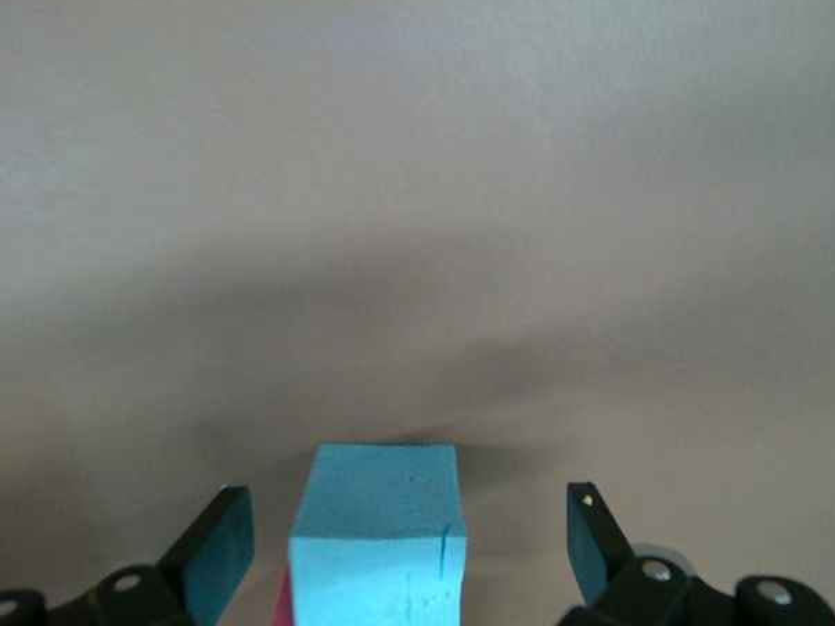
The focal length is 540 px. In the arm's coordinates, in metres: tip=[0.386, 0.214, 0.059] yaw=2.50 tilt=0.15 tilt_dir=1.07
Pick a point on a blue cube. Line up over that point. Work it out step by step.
Blue cube: at (377, 532)
Where the gripper would land: (415, 397)
Error right in the picture ≈ -0.011 m
Error up in the picture ≈ -0.022 m
Picture right, in the arm's axes = (cos(yaw), sin(yaw)) = (cos(2.50), sin(2.50)) = (-0.801, 0.598)
Picture up, in the arm's axes = (-sin(yaw), cos(yaw)) = (-0.598, -0.801)
Move = error right * picture right + error up * picture up = -0.011 * (-0.801, 0.598) + (-0.022) * (-0.598, -0.801) = (0.022, 0.011) m
Goal = tip + move = (0.386, 0.214) + (0.022, 0.011) = (0.408, 0.225) m
Distance to move = sqrt(0.022^2 + 0.011^2) = 0.025 m
Lined up to begin with (within 0.02 m)? 0.025 >= 0.02, so no
